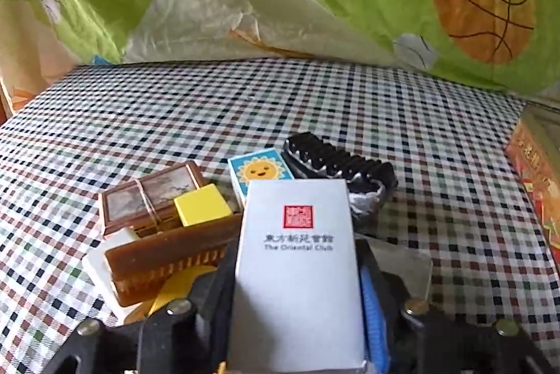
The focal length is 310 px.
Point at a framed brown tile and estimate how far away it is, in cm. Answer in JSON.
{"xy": [148, 195], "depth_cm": 17.8}
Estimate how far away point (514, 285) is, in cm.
15.1
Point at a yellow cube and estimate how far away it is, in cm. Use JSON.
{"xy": [203, 207], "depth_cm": 15.9}
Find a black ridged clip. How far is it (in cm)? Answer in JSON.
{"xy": [338, 162], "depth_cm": 16.9}
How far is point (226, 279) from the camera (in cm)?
9.2
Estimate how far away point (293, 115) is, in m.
0.287
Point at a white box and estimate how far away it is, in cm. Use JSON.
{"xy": [299, 269], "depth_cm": 9.7}
